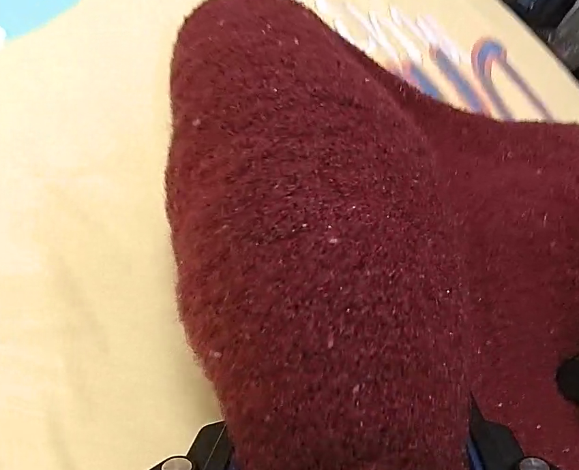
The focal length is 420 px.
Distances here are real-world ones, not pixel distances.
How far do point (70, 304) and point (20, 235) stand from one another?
5.6cm

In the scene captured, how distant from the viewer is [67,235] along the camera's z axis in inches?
8.23

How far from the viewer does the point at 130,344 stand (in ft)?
0.62

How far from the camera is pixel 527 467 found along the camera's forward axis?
0.200 feet

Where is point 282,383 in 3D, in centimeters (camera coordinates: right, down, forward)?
(-0.2, 2.6, 7.0)

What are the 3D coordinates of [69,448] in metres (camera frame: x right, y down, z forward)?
(-0.106, 0.093, 0.155)

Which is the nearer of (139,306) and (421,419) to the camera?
(421,419)

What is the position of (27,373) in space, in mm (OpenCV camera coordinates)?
(-132, 62, 168)

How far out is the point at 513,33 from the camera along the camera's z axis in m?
0.50

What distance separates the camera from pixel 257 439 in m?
0.07

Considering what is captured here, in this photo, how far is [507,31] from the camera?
1.642 feet

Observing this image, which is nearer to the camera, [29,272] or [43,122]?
[29,272]

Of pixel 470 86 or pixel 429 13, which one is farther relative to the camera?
pixel 429 13

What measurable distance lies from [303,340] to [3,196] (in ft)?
0.76

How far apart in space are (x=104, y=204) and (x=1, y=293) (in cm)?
7.8

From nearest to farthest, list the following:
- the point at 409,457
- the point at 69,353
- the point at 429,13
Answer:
the point at 409,457, the point at 69,353, the point at 429,13

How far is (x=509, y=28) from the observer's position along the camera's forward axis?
511mm

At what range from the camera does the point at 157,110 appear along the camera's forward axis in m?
0.27

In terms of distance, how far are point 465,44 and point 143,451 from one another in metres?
0.50

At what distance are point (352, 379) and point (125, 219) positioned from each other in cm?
18.8

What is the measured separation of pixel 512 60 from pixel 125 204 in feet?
1.56

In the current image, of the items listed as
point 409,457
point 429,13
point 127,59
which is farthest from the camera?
point 429,13

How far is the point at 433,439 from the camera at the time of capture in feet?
0.21
